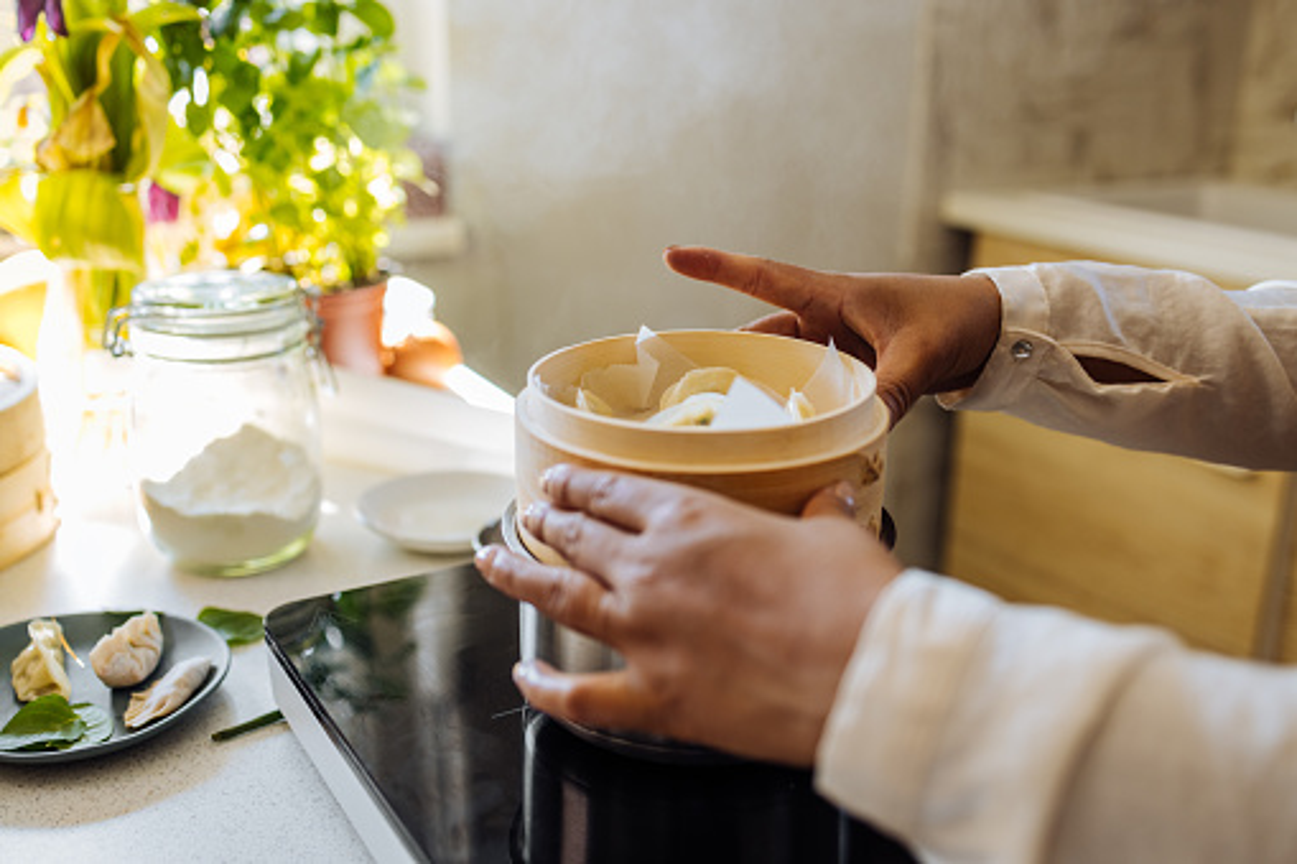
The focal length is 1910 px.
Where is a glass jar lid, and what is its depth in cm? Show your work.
Position in the image: (212, 317)
Opposite edges: (108, 322), (309, 309)
Span in pixels = sqrt((309 - 108)^2 + (322 - 309)^2) = 201 px
Physical span: about 13.2 cm
Distance from the camera = focal length * physical span / span in pixels = 1910 * 13.2 / 201 = 125.4 cm
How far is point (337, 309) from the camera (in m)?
1.577
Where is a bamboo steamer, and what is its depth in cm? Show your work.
Position in the image: (707, 449)
Opposite edges: (515, 421), (885, 437)
Span in pixels = sqrt((885 - 515)^2 + (437 - 421)^2) = 370 px
Physical span: about 18.1 cm
Distance from the camera = focal length * physical span / span in pixels = 1910 * 18.1 / 370 = 93.4 cm
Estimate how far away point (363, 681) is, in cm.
104.8
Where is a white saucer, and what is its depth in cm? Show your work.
Position in the image: (437, 508)
Opposite edges: (360, 518), (513, 495)
Span in pixels = sqrt((513 - 360)^2 + (518 - 495)^2) = 155 px
Physical span: about 11.1 cm
Distance from the camera = focal length * physical span / span in pixels = 1910 * 11.1 / 155 = 136.8 cm
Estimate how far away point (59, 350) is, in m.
1.417
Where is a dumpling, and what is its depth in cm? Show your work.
Position in the image: (166, 691)
Opposite edges: (126, 725), (210, 661)
Span in pixels = sqrt((210 - 126)^2 + (725 - 661)^2) = 106 px
Physical span: about 6.0 cm
Distance from the camera = focal length * physical span / span in pixels = 1910 * 6.0 / 106 = 108.1 cm
